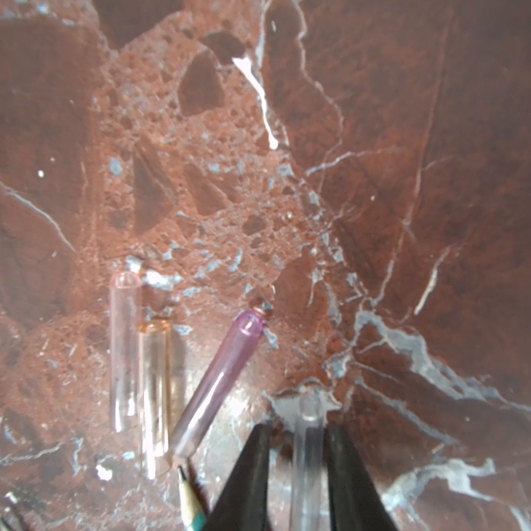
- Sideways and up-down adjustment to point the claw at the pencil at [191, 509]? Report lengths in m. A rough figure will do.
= left: 0.04, down: 0.03
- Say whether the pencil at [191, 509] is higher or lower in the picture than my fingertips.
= lower
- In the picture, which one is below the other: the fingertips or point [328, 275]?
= the fingertips
